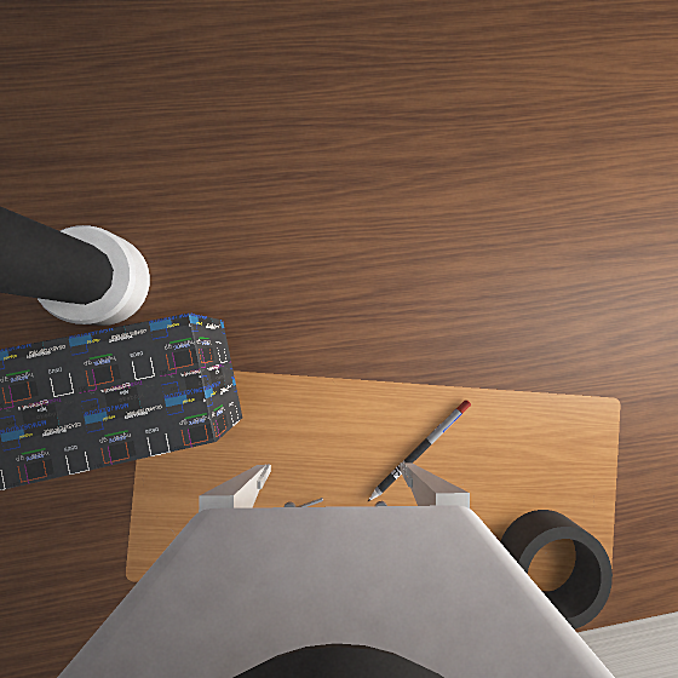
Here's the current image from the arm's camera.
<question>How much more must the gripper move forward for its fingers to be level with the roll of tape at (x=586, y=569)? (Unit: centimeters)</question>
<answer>11.0 cm</answer>
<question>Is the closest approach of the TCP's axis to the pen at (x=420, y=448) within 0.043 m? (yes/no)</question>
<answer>no</answer>
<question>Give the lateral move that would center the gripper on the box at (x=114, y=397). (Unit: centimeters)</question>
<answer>left 16.2 cm</answer>
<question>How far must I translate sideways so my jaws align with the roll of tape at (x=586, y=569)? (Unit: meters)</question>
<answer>right 0.258 m</answer>
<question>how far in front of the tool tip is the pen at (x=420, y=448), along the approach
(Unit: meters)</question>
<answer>0.104 m</answer>
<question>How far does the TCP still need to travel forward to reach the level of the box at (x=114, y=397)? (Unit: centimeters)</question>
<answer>3.8 cm</answer>
